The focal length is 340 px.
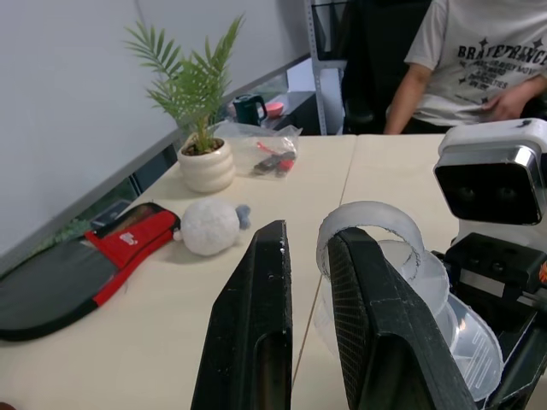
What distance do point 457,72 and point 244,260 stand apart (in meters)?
1.21

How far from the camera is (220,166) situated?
23.03 inches

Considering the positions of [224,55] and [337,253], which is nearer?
[337,253]

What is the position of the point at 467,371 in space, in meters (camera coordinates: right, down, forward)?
(0.060, 0.051, 0.104)

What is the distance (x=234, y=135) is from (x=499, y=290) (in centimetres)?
59.6

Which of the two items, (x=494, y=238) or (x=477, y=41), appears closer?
(x=494, y=238)

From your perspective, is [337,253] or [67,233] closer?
[337,253]

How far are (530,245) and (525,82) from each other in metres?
1.11

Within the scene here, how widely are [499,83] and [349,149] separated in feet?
2.27

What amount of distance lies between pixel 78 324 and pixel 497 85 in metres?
1.22

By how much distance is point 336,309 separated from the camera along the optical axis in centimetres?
8.5

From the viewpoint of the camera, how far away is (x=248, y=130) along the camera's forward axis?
0.70 m

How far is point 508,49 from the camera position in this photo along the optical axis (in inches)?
37.96

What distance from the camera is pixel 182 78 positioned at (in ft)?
1.62

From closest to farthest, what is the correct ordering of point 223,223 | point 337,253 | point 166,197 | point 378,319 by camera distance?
point 378,319
point 337,253
point 223,223
point 166,197

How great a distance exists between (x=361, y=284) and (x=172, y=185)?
609mm

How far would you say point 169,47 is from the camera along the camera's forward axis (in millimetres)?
520

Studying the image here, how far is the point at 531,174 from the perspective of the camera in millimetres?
140

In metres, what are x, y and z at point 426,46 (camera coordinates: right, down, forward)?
(0.475, -0.498, 1.035)

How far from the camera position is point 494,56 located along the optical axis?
0.98m

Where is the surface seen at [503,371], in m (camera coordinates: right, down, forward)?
(0.092, 0.066, 0.134)

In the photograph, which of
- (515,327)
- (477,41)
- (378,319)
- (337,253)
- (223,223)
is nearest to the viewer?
(378,319)

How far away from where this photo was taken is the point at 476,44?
0.98m
